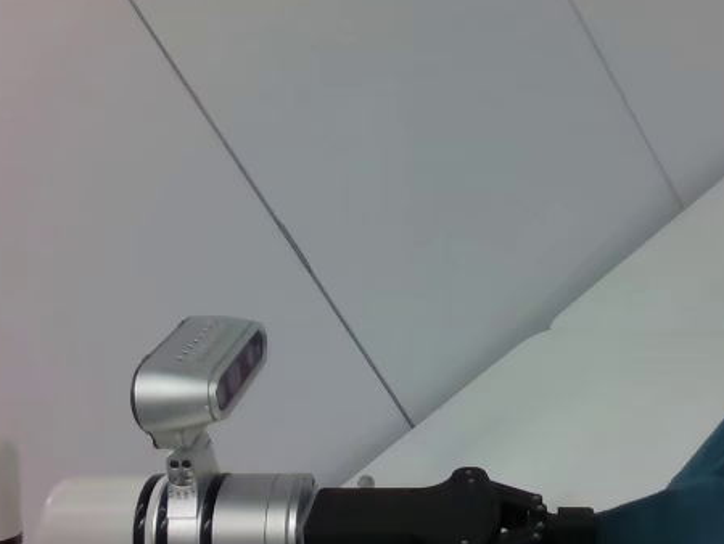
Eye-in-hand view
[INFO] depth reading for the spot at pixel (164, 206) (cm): 85
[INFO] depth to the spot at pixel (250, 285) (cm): 88
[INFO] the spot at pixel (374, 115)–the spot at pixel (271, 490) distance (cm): 49
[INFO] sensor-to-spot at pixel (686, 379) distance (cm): 67
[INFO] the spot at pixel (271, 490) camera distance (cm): 50
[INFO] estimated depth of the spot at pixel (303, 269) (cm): 90
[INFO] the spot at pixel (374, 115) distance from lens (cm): 91
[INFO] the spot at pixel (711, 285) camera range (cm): 79
